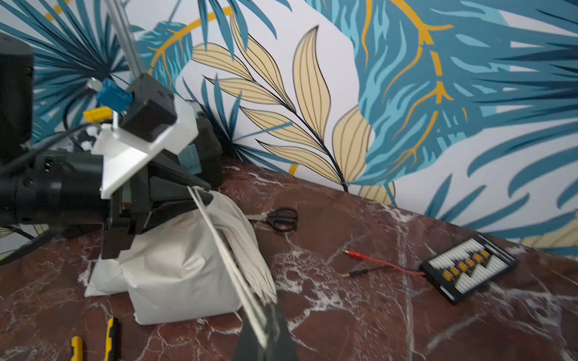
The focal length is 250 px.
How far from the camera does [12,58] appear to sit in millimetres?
129

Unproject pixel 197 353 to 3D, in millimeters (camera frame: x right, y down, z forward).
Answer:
(-142, 246, 374)

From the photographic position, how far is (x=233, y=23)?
0.546m

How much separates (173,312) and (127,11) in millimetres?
756

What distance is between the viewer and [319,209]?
0.594 m

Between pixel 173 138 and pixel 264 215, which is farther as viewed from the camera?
pixel 264 215

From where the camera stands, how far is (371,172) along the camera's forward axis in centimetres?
59.4

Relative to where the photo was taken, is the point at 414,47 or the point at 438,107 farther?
the point at 438,107

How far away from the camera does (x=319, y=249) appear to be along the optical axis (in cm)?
51.2

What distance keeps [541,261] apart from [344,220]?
0.329 metres

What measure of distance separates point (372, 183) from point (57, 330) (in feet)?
2.208

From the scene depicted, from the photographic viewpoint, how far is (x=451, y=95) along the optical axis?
1.492 ft

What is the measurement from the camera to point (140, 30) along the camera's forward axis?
67.1 centimetres

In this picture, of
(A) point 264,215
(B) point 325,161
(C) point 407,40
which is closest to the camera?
(C) point 407,40

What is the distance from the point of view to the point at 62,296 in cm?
44.1

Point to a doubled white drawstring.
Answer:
(238, 282)

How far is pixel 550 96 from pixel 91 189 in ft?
1.952

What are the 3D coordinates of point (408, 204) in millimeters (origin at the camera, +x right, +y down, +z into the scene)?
(265, 50, 596)
